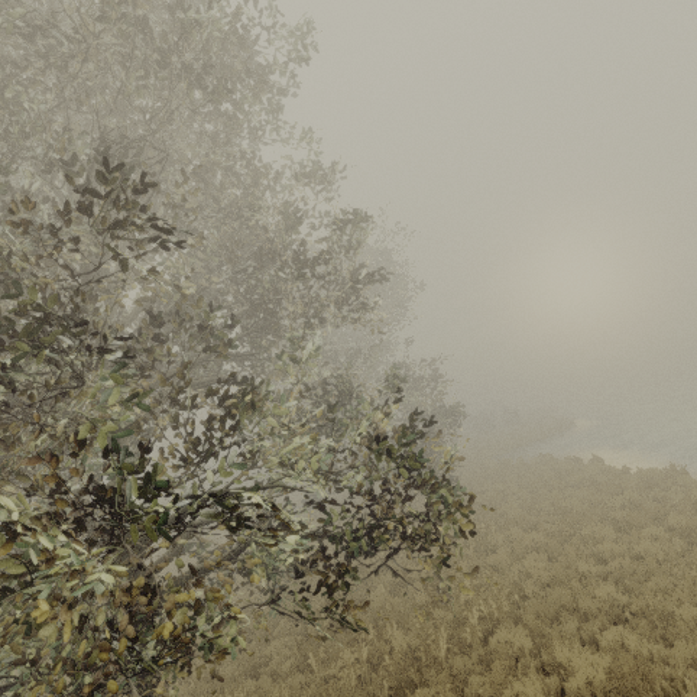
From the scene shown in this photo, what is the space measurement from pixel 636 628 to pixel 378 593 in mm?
6156

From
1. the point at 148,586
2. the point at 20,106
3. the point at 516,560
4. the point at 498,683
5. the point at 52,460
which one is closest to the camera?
the point at 52,460

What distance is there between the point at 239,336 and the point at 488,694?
26.2 feet

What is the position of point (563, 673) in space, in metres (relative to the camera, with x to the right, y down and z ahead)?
(3.44, 5.16, 8.12)

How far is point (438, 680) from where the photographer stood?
841 cm

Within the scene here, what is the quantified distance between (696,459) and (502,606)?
51.0ft

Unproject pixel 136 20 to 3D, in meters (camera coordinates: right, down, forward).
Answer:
(-3.16, -4.88, 6.35)

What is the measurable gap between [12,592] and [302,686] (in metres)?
7.49

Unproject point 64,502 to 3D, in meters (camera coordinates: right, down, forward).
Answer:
(-2.31, 1.22, 3.85)

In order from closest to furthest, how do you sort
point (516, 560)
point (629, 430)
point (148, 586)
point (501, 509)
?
point (148, 586) < point (516, 560) < point (501, 509) < point (629, 430)

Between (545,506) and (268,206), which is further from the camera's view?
(545,506)

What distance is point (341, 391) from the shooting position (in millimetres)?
12279

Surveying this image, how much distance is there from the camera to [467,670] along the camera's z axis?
349 inches

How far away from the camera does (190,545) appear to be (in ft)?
39.8

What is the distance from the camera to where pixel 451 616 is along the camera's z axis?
10.7 metres

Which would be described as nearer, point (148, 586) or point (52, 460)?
point (52, 460)

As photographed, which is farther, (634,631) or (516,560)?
(516,560)

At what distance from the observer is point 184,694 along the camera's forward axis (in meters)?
10.7

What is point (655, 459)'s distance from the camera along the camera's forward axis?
22.3m

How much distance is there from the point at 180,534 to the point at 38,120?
20.0 ft

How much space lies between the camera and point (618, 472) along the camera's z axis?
59.7 ft
